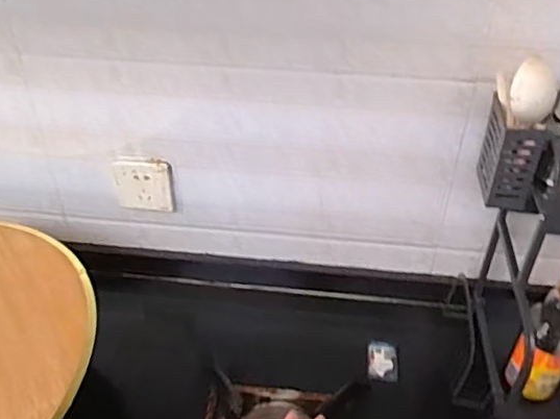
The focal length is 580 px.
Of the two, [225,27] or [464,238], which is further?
[464,238]

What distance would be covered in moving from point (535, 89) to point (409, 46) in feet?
0.584

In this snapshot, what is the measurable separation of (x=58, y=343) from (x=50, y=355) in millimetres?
17

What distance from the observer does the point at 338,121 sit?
2.544 ft

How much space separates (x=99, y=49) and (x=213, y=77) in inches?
6.10

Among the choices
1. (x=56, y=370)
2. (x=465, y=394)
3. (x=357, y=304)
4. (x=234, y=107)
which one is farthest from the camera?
(x=357, y=304)

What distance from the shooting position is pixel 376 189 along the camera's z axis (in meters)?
0.857

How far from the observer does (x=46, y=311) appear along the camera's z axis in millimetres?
728

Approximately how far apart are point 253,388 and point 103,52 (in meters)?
0.500

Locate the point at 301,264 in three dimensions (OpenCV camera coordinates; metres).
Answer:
(0.036, 0.085, 0.977)

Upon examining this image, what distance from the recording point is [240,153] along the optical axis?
2.737ft

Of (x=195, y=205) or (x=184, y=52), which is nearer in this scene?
(x=184, y=52)

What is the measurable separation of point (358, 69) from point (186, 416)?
0.538 metres

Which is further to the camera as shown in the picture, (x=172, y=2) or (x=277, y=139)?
(x=277, y=139)

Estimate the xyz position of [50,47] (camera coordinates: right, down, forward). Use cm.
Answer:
(-30.6, -21.8, 75.3)

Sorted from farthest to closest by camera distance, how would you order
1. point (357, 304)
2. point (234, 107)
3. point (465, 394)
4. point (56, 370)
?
point (357, 304) → point (465, 394) → point (234, 107) → point (56, 370)

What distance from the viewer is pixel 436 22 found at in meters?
0.667

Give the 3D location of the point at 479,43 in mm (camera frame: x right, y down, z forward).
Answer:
(238, -200, 675)

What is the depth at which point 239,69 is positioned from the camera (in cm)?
73.5

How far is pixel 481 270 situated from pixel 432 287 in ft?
0.321

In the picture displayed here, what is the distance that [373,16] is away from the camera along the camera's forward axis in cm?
67.1

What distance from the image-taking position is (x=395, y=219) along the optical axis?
895 mm

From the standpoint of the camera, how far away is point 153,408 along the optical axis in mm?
854
